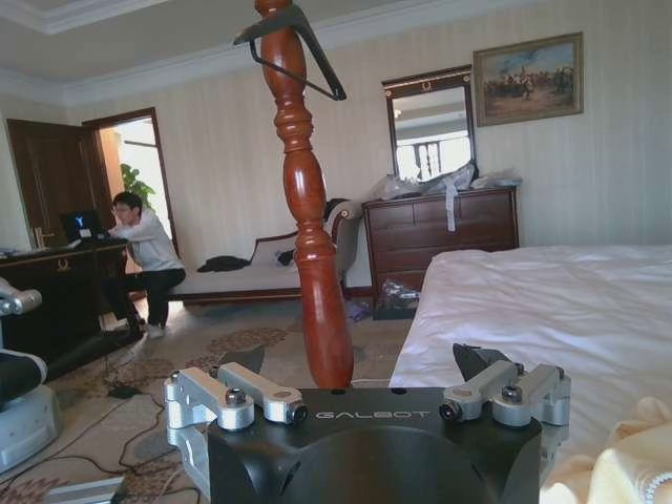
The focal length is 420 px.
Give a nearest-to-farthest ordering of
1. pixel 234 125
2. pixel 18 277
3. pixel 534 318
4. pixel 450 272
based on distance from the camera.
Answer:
1. pixel 534 318
2. pixel 450 272
3. pixel 18 277
4. pixel 234 125

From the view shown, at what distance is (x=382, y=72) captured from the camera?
3653 mm

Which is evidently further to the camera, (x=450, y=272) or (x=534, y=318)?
(x=450, y=272)

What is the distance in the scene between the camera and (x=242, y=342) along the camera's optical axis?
9.847 ft

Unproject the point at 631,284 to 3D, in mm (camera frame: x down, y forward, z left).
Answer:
(68, 1068, -762)

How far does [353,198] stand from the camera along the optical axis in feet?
12.77

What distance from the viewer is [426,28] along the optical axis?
11.491ft

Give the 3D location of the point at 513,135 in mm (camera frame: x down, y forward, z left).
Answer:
(-1024, 3458, -1475)

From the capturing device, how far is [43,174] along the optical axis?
409.4cm

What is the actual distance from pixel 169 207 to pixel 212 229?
56.2 cm

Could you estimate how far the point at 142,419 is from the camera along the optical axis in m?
1.97

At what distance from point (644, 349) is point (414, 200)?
2.67 metres

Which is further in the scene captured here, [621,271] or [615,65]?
[615,65]

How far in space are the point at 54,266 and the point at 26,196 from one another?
1768mm

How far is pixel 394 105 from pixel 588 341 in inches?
128.05

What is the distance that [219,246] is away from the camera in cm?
433.6

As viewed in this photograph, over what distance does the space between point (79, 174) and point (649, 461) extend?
5207mm

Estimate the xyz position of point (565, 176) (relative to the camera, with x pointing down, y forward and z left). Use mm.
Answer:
(-671, 3407, -1881)

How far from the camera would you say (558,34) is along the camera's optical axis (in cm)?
326.2

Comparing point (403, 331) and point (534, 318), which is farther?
point (403, 331)

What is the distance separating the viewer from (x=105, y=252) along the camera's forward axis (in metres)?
3.14

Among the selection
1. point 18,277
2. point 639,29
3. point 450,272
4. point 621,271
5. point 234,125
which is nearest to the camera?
point 621,271

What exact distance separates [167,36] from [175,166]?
4.108ft
